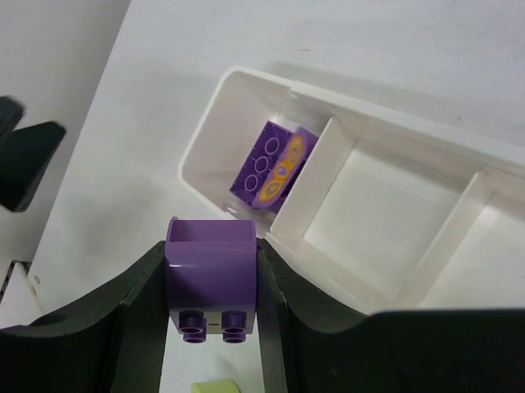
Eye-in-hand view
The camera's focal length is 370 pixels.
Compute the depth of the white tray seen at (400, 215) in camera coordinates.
Roughly 0.219 meters.

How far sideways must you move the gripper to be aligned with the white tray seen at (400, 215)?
Should be 0.109 meters right.

